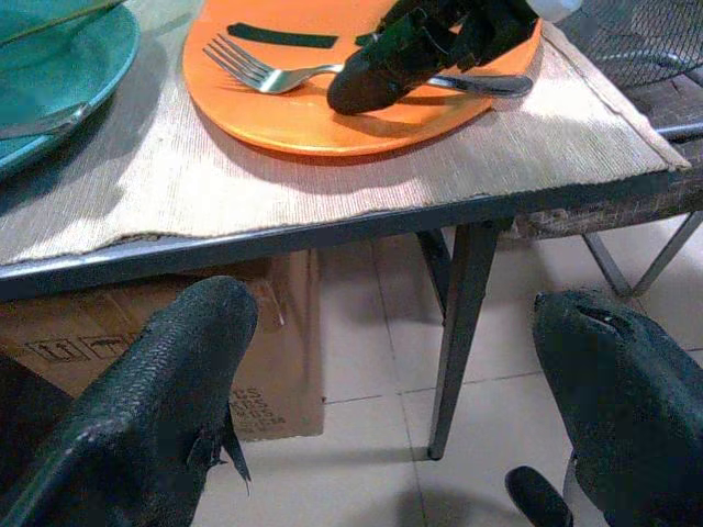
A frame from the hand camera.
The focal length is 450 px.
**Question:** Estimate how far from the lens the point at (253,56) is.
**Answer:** About 276 millimetres.

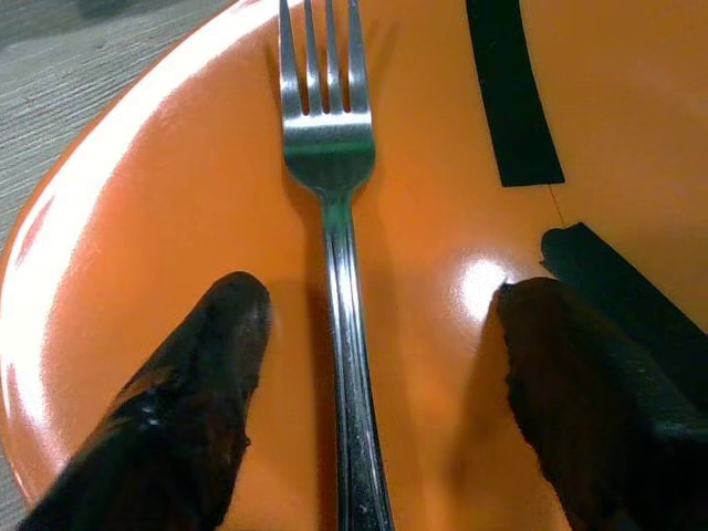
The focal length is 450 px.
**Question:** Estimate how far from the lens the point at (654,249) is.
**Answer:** About 103 millimetres.

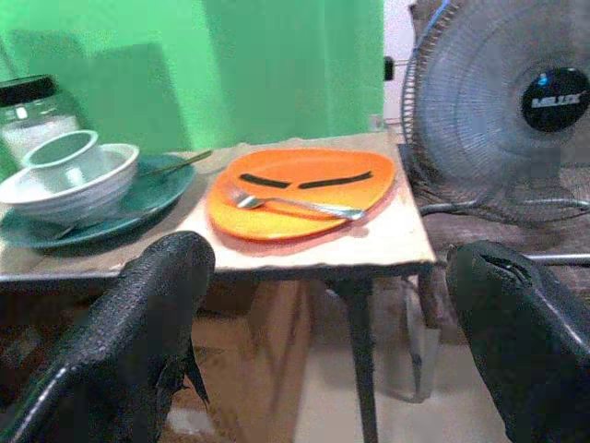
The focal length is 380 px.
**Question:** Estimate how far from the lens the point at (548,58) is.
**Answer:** About 561 millimetres.

